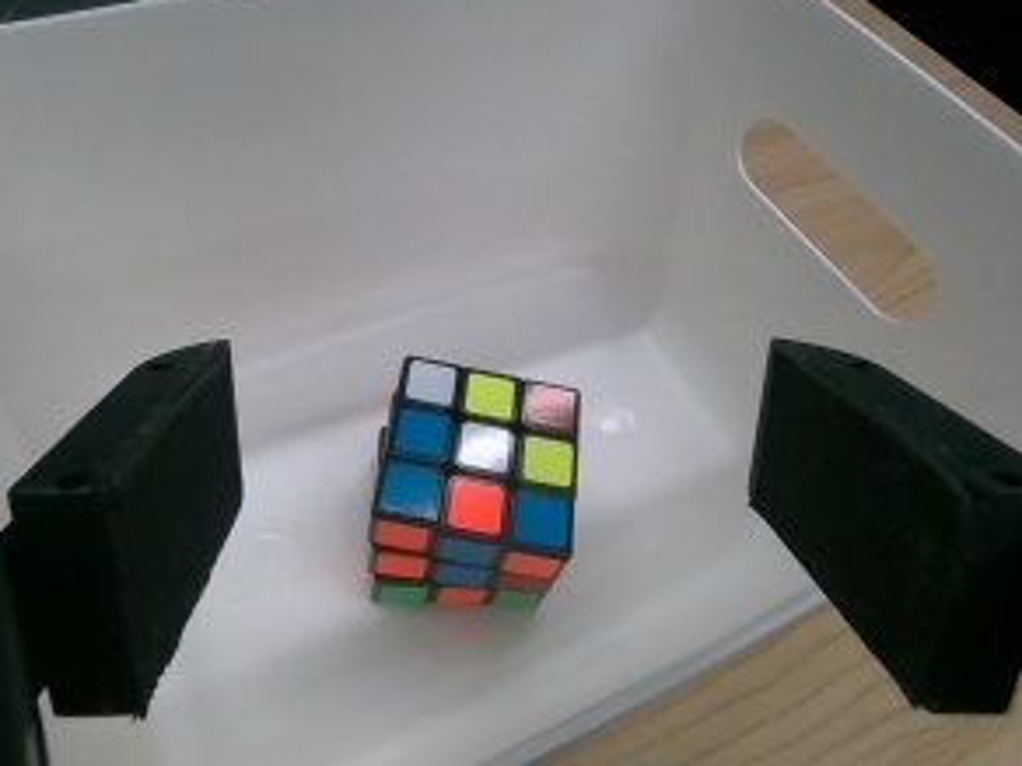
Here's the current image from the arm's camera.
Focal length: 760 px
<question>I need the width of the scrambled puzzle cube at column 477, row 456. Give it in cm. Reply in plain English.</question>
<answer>Measured across, the scrambled puzzle cube at column 477, row 456 comes to 5.7 cm.</answer>
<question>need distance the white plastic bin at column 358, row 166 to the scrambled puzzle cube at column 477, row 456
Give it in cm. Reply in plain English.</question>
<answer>The actual distance between the white plastic bin at column 358, row 166 and the scrambled puzzle cube at column 477, row 456 is close to 10.3 cm.</answer>
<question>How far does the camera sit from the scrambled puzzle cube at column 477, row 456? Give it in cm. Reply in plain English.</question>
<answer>In this image, the depth of the scrambled puzzle cube at column 477, row 456 is roughly 21.8 cm.</answer>
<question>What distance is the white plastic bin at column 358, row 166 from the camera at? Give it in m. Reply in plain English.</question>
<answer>The white plastic bin at column 358, row 166 has a depth from the camera of 0.250 m.</answer>
